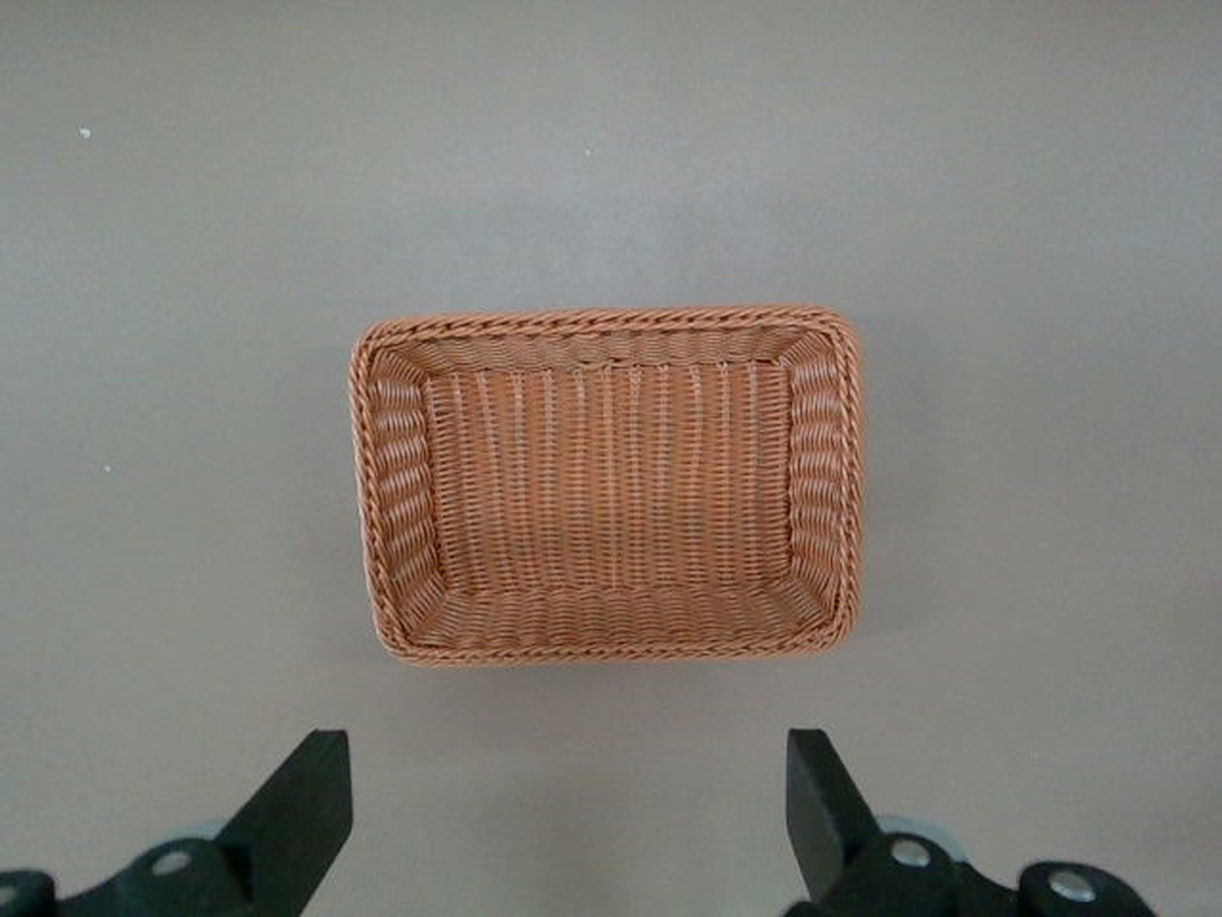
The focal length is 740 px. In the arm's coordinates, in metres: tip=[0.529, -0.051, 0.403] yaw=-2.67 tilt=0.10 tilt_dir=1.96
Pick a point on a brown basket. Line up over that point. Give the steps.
Brown basket: at (596, 486)
Where the gripper would land: (607, 452)
Gap right in the image ≈ -0.009 m
Gap up in the image ≈ -0.026 m
Image right, in the arm's axes = (cos(yaw), sin(yaw)) = (cos(-2.67), sin(-2.67)) = (-0.891, -0.454)
Image up, in the arm's axes = (-sin(yaw), cos(yaw)) = (0.454, -0.891)
Move = gap right × image right + gap up × image up = -0.009 × (-0.891, -0.454) + (-0.026) × (0.454, -0.891) = (-0.004, 0.027) m
Target = tip + move = (0.529, -0.051) + (-0.004, 0.027) = (0.525, -0.024) m
Length of the move = √((-0.004)² + 0.027²) = 0.027 m
Lined up to begin with (within 0.02 m)? 0.027 ≥ 0.02, so no
